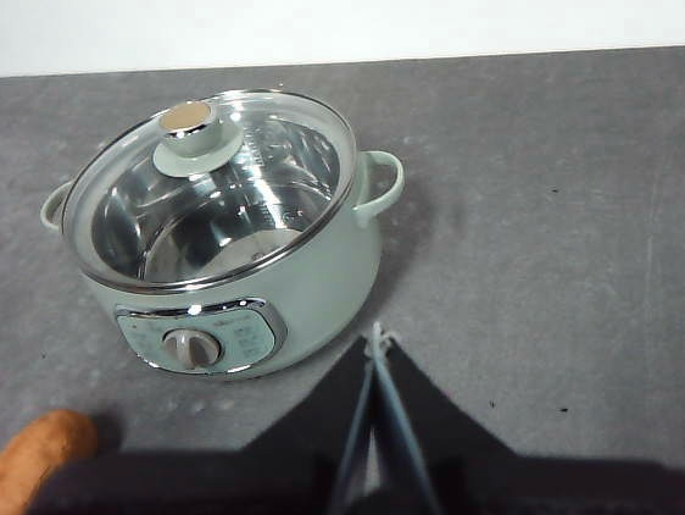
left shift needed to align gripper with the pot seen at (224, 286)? Yes.
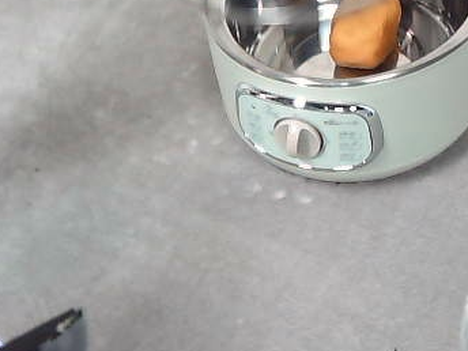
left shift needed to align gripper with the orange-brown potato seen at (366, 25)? No.
